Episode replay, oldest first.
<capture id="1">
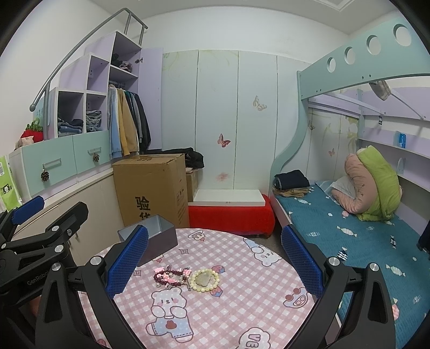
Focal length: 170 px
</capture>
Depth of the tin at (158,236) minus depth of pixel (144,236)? Approximately 11.4 inches
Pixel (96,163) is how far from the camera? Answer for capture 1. Approximately 36.1 inches
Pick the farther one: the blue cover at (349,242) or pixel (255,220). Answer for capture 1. Pixel (255,220)
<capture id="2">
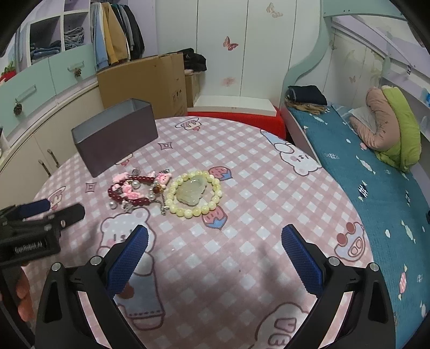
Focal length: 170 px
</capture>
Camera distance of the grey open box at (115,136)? Approximately 8.7 inches
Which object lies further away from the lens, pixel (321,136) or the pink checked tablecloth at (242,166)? Pixel (321,136)
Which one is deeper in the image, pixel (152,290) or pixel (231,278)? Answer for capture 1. Pixel (231,278)
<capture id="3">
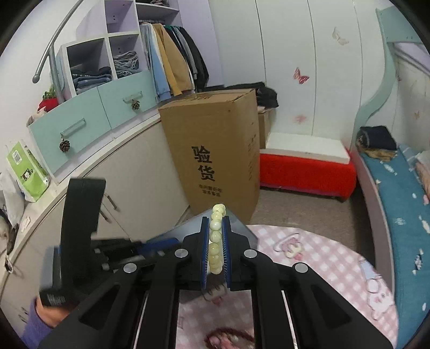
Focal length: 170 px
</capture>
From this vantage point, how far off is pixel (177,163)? Approximately 38.4 inches
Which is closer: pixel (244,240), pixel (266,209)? Pixel (244,240)
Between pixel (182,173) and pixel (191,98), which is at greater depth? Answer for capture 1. Pixel (191,98)
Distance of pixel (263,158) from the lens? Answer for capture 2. Approximately 9.6 inches
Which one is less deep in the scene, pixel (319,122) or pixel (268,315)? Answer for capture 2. Pixel (268,315)
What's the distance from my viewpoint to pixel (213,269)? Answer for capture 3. Approximately 4.4 inches
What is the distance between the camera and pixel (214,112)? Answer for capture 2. Approximately 45.8 inches
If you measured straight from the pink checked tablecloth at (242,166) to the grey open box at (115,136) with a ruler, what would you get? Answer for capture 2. Approximately 7.9 inches
